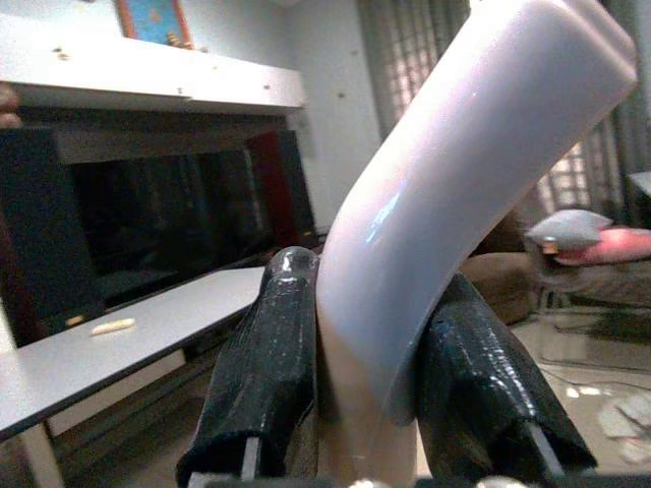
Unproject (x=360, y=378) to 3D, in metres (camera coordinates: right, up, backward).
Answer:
(0.006, -0.023, -0.068)

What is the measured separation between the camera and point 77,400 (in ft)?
2.774

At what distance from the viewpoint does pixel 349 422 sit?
70mm

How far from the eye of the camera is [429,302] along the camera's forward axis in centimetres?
6.4

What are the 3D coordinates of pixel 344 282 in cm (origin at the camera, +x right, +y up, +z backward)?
(0.3, -0.7, -6.7)

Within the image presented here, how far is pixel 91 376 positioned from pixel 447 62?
1033mm

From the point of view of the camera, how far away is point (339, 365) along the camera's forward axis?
6.8 cm

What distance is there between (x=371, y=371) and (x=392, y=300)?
0.013 metres

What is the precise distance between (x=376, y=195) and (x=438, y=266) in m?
0.015

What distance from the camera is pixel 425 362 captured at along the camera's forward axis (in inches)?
2.52

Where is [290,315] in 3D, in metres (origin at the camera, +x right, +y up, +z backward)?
(-0.006, -0.012, -0.065)

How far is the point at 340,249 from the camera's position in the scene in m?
0.069

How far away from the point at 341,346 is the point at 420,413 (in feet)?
0.056

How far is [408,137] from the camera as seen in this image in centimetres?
6.5

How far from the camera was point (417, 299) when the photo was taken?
6.4 cm

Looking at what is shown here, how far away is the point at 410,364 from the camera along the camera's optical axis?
0.218ft
